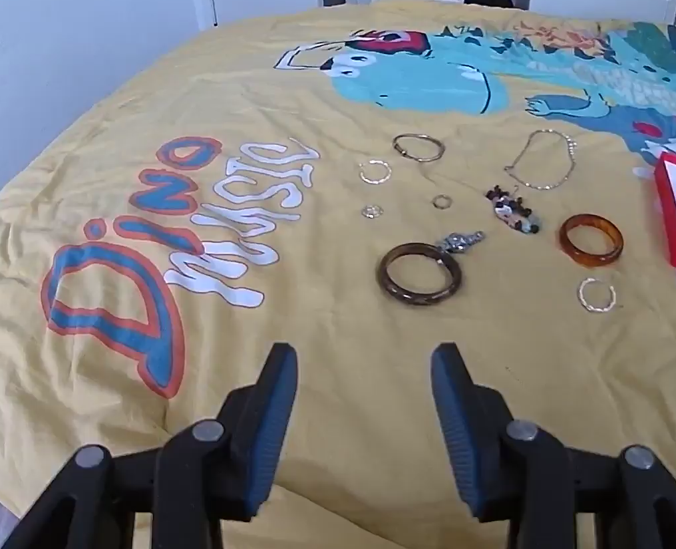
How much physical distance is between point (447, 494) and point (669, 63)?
3.991 feet

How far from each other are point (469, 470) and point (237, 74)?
0.838 metres

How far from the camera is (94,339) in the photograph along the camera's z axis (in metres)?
0.318

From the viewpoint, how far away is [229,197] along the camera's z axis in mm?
460

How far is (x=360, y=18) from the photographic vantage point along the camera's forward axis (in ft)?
3.341

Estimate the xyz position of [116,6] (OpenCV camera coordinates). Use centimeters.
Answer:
(-108.7, -123.3, 141.9)

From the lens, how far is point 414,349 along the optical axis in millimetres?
313

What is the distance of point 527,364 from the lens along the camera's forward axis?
29.6cm

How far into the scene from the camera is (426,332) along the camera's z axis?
323 millimetres

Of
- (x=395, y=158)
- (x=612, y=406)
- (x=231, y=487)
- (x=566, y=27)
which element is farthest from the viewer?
(x=566, y=27)

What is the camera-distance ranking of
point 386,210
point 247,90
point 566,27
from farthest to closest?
point 566,27 > point 247,90 > point 386,210

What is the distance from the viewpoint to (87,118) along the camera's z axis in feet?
2.376

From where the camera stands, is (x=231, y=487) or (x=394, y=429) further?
(x=394, y=429)

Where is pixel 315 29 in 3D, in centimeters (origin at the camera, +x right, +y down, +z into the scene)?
(-7.3, -66.5, 97.3)

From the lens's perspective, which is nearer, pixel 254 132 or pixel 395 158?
pixel 395 158

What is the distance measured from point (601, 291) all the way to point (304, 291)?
0.934 feet

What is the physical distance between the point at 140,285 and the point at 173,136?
12.58 inches

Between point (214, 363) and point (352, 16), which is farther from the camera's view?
point (352, 16)

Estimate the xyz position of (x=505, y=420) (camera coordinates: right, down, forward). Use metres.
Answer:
(0.036, 0.032, 0.079)

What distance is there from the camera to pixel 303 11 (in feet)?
3.751

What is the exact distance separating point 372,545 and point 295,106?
0.593 meters

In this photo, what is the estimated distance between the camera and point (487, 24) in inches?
36.81

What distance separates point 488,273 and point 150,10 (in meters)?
2.199
